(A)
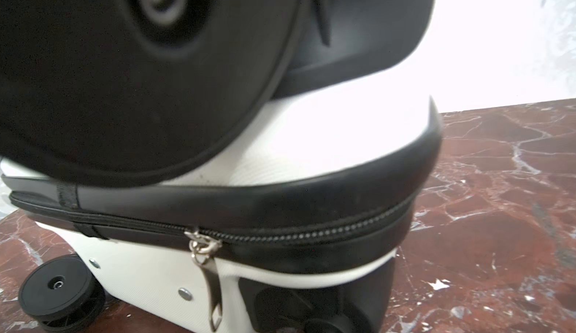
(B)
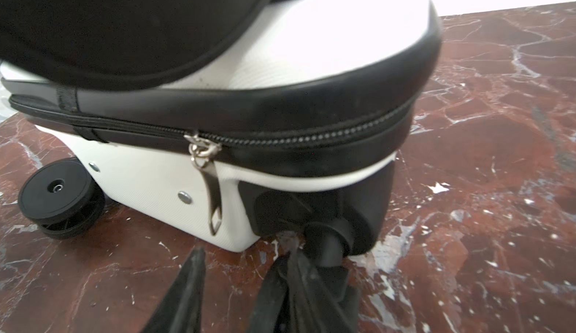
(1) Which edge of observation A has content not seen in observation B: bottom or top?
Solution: top
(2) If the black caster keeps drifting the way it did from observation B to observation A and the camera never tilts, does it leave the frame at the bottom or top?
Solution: bottom
